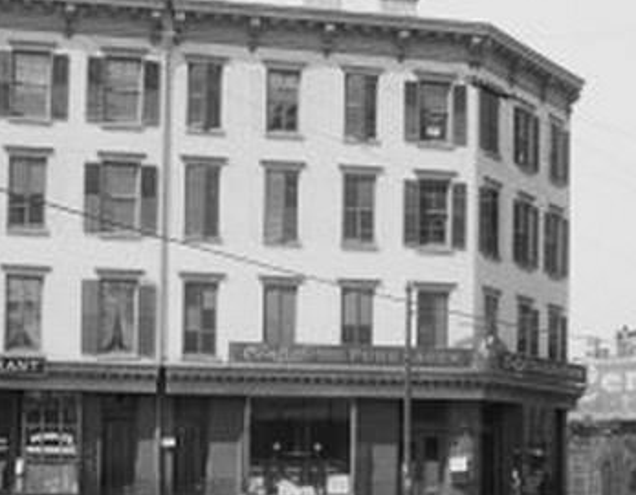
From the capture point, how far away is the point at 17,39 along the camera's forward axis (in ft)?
176

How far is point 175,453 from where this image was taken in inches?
2141

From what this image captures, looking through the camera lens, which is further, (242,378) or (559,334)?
(559,334)

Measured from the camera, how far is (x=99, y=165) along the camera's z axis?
53979 millimetres

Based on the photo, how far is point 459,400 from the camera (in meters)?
56.0

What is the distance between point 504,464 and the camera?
58361 millimetres

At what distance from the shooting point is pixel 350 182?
55840mm

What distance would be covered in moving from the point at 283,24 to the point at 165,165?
544 cm

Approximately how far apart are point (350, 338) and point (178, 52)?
982 cm

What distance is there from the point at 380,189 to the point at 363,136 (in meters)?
1.66

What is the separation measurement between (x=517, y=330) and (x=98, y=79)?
52.2 feet

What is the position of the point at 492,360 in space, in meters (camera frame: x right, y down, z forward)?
(5.19, 3.36, 56.04)

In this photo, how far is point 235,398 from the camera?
5456 cm

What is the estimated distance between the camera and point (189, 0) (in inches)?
2143

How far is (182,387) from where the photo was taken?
53.7m

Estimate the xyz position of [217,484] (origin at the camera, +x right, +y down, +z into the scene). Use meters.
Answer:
(-2.89, 6.80, 54.41)

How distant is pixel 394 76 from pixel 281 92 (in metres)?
3.56

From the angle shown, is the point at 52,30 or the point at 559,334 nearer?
the point at 52,30

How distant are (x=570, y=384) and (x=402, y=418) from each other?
9111 millimetres

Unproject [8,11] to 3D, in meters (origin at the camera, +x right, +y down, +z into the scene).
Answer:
(-8.79, -6.68, 53.39)
